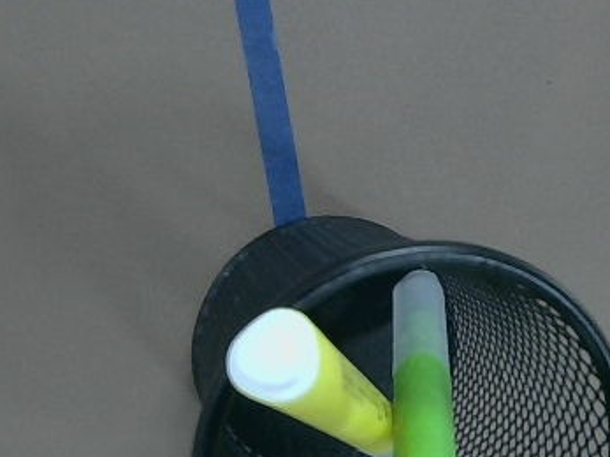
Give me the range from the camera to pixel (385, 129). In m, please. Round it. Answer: About 0.25 m.
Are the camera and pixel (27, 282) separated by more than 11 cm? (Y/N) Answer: Y
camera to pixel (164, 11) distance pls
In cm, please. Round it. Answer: That's 23 cm.
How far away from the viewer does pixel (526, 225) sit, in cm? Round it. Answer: Looks like 26 cm.
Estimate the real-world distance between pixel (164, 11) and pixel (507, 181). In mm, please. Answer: About 115 mm apart.
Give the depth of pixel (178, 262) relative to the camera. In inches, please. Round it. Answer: Approximately 9 in.
